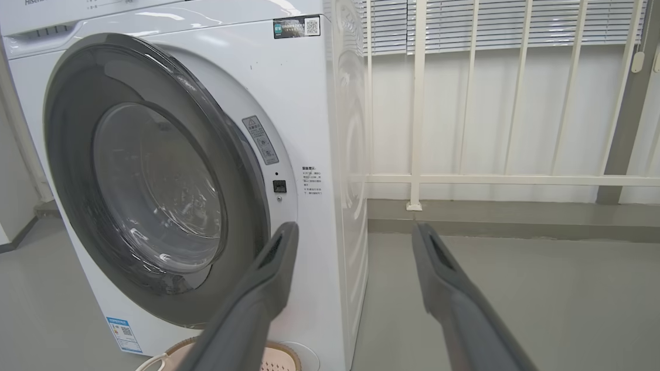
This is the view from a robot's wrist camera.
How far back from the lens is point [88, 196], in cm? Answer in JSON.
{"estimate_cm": 54.9}
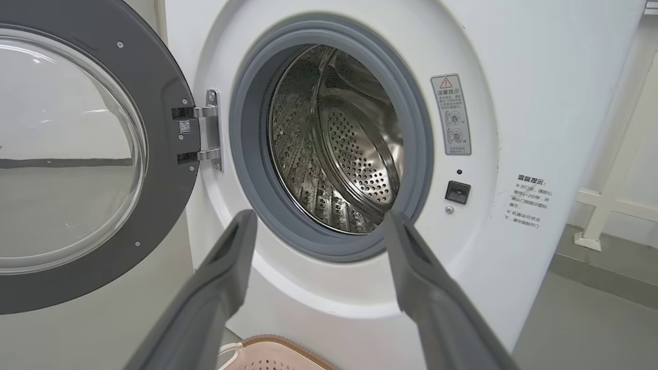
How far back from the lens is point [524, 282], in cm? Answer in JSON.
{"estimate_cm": 32.2}
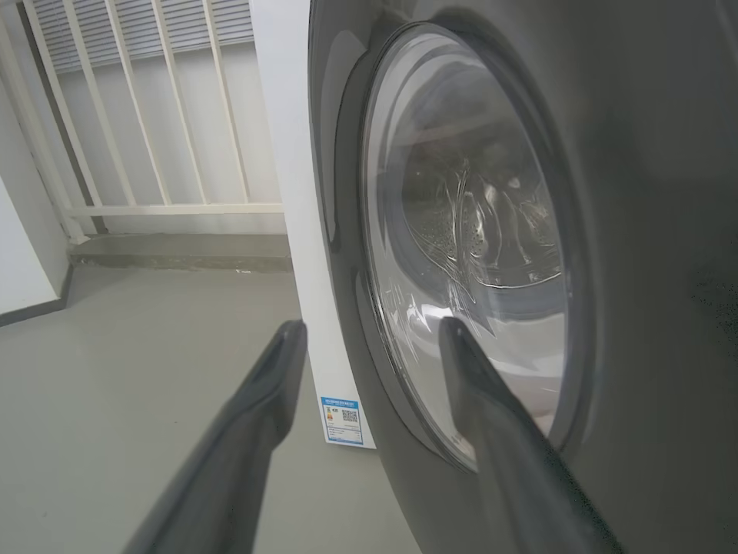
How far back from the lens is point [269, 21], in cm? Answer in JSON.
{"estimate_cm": 39.3}
